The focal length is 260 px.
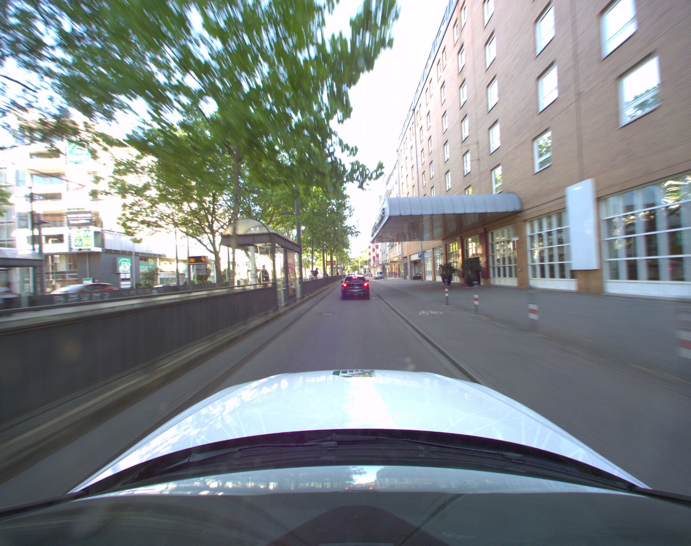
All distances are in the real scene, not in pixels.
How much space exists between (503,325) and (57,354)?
7.86 metres

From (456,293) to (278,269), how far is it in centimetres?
1046

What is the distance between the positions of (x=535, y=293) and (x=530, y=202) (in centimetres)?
493

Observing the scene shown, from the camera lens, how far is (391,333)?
6.79 metres

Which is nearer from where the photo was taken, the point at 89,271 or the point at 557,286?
the point at 557,286

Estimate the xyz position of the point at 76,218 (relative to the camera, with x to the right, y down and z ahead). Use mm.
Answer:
(-40482, -7783, 38208)

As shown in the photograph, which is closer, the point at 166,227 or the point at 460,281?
the point at 460,281

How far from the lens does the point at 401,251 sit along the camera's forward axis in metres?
47.1

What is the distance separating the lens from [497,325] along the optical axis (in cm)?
663

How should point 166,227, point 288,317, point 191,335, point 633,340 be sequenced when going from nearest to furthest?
1. point 191,335
2. point 633,340
3. point 288,317
4. point 166,227

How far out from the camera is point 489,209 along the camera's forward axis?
1424cm

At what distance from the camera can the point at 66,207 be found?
1507 inches

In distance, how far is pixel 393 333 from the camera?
6.77 m

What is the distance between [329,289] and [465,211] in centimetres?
1437

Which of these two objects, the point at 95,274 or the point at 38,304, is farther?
the point at 95,274

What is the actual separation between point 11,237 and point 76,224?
24442 millimetres

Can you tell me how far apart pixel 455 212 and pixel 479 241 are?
5.99 metres

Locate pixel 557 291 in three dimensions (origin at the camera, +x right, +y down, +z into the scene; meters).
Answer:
(9.77, 0.95, 12.18)

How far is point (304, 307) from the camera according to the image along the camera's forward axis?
37.3ft

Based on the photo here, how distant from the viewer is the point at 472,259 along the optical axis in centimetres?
1830

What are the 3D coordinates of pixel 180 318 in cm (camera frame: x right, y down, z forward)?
(-252, 70, 383)

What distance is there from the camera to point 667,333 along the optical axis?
495 centimetres

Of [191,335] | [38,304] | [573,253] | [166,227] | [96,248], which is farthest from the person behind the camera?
[96,248]
